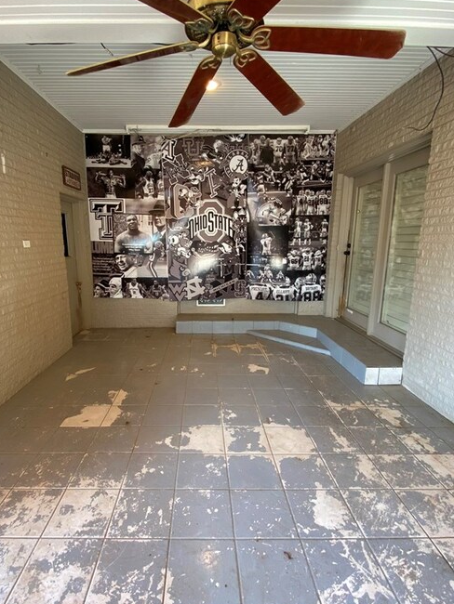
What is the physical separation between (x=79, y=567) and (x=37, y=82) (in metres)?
4.22

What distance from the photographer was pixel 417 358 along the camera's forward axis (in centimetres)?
323

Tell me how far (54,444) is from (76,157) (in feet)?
13.2

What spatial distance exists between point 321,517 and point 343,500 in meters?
0.21

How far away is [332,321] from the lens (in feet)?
17.1

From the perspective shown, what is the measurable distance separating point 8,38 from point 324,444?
3.46 meters

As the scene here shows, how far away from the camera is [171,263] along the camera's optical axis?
5213 mm

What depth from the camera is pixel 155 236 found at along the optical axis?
5116 mm

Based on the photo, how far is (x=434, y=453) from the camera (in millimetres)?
2392

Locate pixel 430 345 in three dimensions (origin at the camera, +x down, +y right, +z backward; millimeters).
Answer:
(396, 1812, -3065)

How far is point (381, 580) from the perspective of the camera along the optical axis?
1489mm

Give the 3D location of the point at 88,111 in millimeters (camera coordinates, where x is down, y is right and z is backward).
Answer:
(-2451, -1793, -4069)

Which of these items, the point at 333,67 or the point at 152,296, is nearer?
the point at 333,67

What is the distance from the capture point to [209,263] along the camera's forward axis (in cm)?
527

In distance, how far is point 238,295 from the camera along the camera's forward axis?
213 inches

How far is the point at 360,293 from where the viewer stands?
4.83m

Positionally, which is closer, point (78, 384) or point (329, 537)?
point (329, 537)

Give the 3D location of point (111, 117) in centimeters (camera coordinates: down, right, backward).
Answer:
(-251, -160, -433)

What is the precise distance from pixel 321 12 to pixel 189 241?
350 centimetres

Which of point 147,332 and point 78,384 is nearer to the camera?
point 78,384

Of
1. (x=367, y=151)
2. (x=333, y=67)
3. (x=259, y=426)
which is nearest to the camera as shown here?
(x=259, y=426)

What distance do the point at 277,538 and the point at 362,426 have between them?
1338 millimetres

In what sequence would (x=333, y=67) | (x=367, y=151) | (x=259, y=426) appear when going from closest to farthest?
1. (x=259, y=426)
2. (x=333, y=67)
3. (x=367, y=151)
